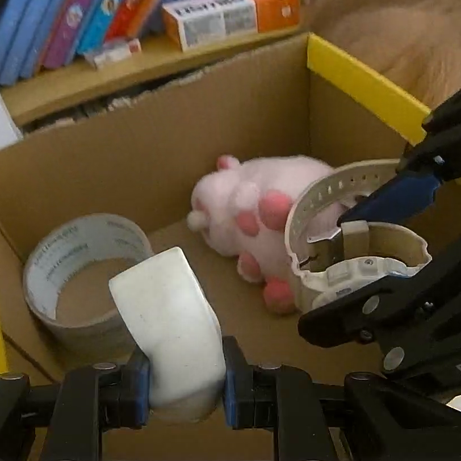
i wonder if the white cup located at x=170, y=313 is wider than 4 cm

no

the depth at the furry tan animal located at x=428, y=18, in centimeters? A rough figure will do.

It's roughly 23 cm from the lens.

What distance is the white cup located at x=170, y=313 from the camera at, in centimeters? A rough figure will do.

It's roughly 13 cm from the lens.

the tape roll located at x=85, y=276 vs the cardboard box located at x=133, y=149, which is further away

My answer is the tape roll.

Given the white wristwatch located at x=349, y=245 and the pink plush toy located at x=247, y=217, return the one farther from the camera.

It would be the pink plush toy.

